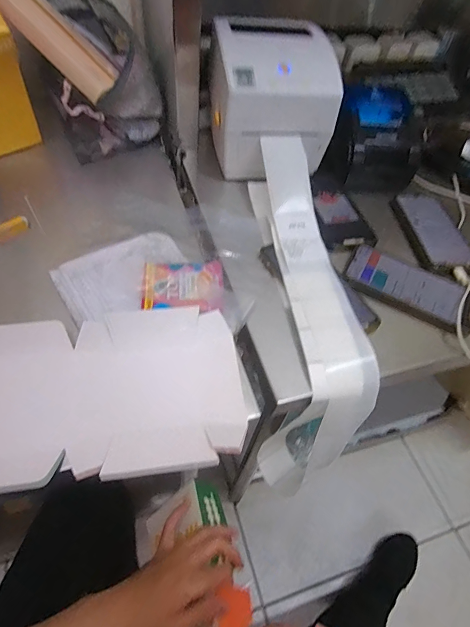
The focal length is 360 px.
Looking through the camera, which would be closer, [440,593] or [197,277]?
[197,277]

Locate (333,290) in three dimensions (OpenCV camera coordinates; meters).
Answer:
(0.126, -0.030, 0.466)

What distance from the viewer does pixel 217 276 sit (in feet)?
1.59

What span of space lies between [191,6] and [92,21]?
0.29 meters

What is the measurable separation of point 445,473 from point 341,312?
3.329 feet

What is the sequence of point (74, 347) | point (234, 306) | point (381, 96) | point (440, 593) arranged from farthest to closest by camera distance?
point (440, 593) > point (381, 96) > point (234, 306) > point (74, 347)

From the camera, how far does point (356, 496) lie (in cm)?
115.2

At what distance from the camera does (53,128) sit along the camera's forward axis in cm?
70.4

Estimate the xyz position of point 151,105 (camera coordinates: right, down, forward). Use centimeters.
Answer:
(-15.1, -37.5, 65.1)

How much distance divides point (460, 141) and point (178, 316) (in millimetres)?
733

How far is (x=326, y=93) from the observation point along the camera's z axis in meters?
0.52

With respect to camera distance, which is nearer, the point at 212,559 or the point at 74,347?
the point at 212,559

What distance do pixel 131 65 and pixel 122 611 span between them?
720mm

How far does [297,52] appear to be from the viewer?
1.727 feet

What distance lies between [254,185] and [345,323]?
29.4 centimetres

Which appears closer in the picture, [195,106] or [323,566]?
[195,106]

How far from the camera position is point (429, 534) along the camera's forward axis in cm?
107.8

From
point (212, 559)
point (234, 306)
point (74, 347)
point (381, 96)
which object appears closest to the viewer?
point (212, 559)

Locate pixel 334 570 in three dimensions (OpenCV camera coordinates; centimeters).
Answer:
(27.5, 71.3, 101.0)

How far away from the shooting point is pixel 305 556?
1.03 m

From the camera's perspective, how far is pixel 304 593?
95.4cm

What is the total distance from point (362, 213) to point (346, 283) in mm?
168

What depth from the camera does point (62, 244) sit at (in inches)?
27.74
